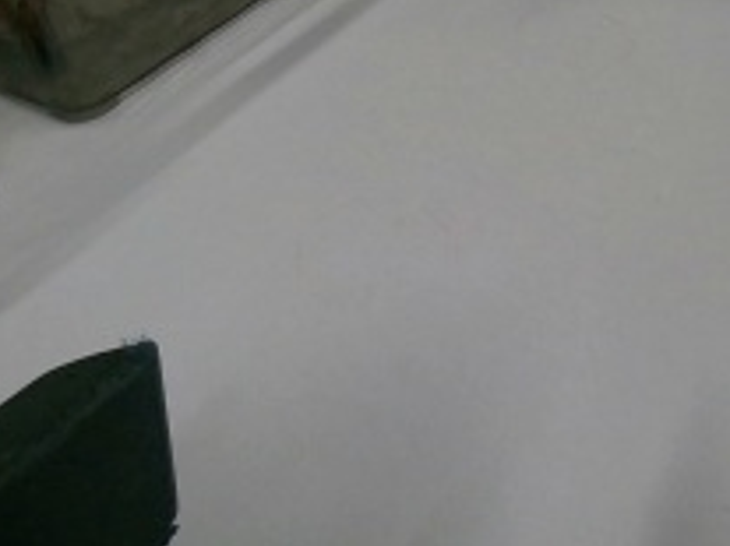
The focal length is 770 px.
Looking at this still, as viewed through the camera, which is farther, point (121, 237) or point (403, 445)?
point (121, 237)

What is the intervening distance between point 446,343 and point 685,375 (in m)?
0.054

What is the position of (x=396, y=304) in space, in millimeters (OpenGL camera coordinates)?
(8, -8, -179)

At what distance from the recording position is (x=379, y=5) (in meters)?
0.273

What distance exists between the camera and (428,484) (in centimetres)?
14.7

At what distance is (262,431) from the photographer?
15.8cm

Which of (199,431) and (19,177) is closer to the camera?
(199,431)

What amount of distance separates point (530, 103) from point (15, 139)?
0.477 ft

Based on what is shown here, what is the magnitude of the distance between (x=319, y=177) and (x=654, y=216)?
0.090 meters

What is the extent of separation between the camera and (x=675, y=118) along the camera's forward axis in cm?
22.4

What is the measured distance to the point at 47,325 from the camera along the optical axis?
0.180 meters

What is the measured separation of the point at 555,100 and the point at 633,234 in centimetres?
6.0

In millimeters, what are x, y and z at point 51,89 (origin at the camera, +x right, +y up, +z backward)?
(-84, 49, -225)

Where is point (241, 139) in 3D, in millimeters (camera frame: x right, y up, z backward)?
(-33, 37, -224)

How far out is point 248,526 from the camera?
14.4 centimetres

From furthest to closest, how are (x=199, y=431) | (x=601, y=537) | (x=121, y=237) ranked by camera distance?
(x=121, y=237), (x=199, y=431), (x=601, y=537)

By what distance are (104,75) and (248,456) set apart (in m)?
0.127

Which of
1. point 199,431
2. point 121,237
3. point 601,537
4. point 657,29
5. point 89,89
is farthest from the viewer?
point 657,29

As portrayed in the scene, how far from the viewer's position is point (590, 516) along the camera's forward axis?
0.140 m

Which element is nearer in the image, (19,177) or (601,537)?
(601,537)

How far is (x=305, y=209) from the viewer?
7.98 inches

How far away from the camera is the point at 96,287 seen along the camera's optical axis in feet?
0.615

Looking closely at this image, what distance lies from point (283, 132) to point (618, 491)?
0.449 feet
